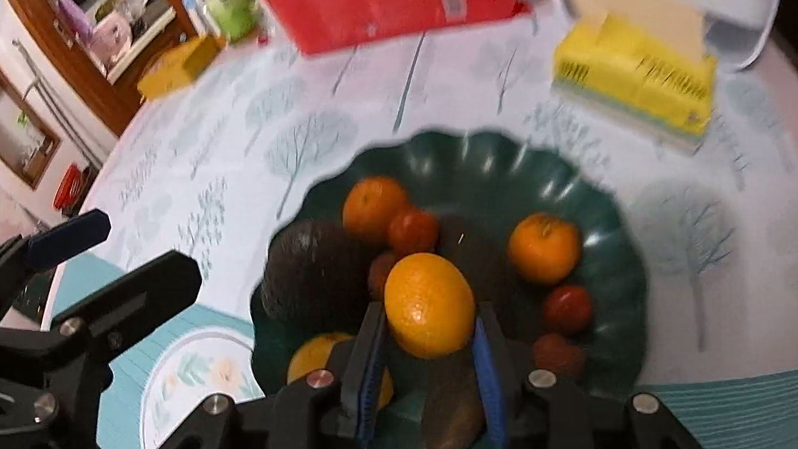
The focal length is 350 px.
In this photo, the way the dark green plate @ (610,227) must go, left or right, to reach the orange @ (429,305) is left.
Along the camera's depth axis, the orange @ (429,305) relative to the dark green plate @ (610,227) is closer.
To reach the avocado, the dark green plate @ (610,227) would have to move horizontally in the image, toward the left.
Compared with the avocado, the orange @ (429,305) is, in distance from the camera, closer.
